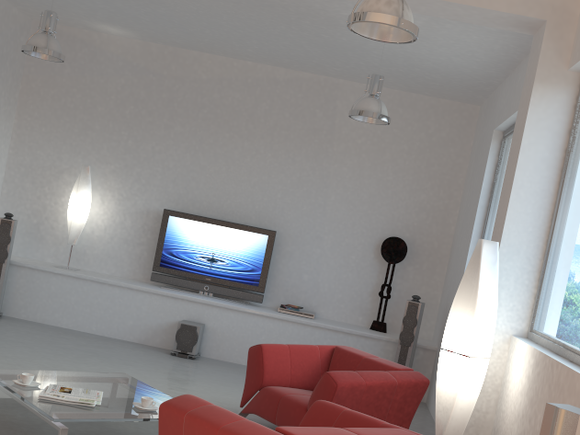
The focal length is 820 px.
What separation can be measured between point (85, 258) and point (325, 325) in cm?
312

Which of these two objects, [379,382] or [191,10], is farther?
[191,10]

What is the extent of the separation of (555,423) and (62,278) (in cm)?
726

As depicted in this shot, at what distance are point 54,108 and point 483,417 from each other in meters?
6.83

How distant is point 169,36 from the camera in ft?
31.1

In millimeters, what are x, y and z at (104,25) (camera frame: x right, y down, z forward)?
(-2131, -2200, 9618)

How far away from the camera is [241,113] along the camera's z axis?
994 centimetres

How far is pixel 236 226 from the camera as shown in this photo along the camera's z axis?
9.65 meters

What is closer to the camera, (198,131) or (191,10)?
(191,10)

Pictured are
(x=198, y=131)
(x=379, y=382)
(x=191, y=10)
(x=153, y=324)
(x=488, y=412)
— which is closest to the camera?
(x=488, y=412)

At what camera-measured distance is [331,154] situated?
9842mm

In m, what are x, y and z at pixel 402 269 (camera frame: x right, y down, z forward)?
(1.35, 0.63, 9.73)

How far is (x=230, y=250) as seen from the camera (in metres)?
9.65

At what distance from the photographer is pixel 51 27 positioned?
24.7 ft

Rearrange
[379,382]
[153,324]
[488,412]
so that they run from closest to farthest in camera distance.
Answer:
[488,412] < [379,382] < [153,324]

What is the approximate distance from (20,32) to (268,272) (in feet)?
13.4

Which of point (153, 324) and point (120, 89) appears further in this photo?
point (120, 89)

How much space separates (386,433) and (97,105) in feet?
23.8

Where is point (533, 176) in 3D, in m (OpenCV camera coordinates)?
(1.63, -0.28, 5.43)

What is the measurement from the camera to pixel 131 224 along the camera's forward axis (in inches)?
394

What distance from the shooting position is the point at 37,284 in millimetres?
9447

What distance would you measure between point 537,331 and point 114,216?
6141 millimetres

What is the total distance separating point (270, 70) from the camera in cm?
993
